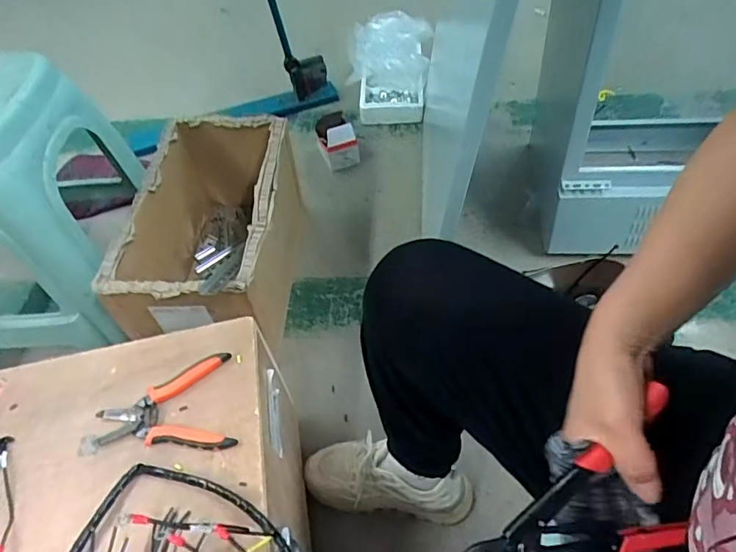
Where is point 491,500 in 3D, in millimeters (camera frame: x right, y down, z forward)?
(187, 339, 792)

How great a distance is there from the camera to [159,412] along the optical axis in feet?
1.99

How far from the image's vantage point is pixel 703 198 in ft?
1.26

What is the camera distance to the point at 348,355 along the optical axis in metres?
0.97

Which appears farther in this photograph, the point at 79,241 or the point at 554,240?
the point at 554,240

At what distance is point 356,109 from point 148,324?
2.937ft

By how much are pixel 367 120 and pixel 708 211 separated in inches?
45.58

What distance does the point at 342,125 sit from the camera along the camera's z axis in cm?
129.8

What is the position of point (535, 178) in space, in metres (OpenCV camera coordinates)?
(0.420, -0.245, 1.311)

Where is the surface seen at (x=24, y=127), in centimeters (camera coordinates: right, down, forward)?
(-50.2, -21.8, 76.6)

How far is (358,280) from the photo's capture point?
3.666 ft

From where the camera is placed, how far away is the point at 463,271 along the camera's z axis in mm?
518

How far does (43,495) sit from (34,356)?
487 mm

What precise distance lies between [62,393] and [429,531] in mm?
543

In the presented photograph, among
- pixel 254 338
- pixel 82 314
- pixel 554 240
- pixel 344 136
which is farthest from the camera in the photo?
pixel 344 136

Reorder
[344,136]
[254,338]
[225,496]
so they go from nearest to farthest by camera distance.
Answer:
[225,496] < [254,338] < [344,136]

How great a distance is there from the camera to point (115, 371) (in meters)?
0.66

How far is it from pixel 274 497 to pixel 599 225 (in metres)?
0.78

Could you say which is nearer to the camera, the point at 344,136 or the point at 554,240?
the point at 554,240

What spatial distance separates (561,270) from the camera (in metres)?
0.93

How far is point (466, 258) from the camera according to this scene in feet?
1.68

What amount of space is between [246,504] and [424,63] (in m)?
1.15

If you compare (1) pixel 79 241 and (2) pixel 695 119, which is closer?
(1) pixel 79 241
